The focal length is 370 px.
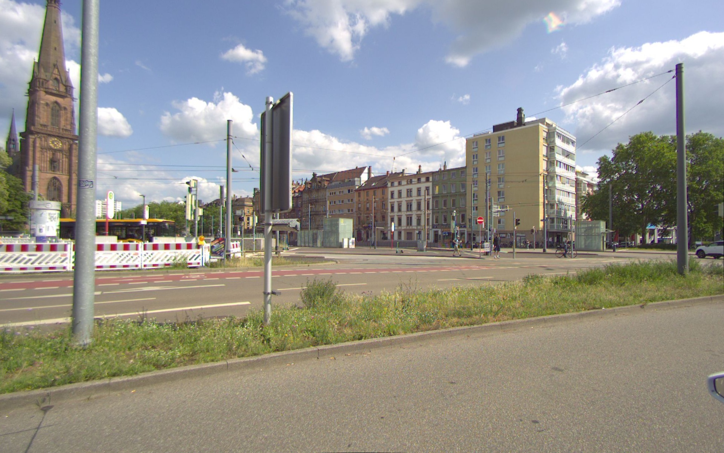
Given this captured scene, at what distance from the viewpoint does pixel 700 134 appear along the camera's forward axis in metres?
65.1

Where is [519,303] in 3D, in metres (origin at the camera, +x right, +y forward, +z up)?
(3.11, 7.46, -1.43)

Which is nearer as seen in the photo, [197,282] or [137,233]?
[197,282]

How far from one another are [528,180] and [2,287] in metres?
74.9

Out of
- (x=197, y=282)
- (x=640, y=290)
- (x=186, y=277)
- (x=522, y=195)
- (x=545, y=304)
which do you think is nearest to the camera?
(x=545, y=304)

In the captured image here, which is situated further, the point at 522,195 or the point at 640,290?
the point at 522,195

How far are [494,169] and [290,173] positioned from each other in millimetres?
77484

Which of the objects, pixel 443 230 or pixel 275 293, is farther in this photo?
pixel 443 230

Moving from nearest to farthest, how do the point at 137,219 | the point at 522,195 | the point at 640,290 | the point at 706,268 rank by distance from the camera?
the point at 640,290
the point at 706,268
the point at 137,219
the point at 522,195

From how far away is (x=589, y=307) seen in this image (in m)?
6.97

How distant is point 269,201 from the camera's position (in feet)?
19.0

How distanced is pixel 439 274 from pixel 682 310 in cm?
793

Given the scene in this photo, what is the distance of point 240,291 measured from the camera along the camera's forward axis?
943cm

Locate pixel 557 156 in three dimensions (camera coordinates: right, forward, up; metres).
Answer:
(37.82, 72.97, 13.63)

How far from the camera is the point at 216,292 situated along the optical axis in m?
9.26

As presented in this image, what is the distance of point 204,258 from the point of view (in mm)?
16235

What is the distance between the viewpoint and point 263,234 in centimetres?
545

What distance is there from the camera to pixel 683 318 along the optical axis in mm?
6693

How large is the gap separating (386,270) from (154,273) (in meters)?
8.53

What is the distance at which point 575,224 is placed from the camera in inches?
2169

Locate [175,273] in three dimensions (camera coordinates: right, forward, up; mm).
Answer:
(-6584, 12901, -1459)

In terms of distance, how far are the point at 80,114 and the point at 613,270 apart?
14.6 metres

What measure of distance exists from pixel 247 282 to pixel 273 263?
227 inches
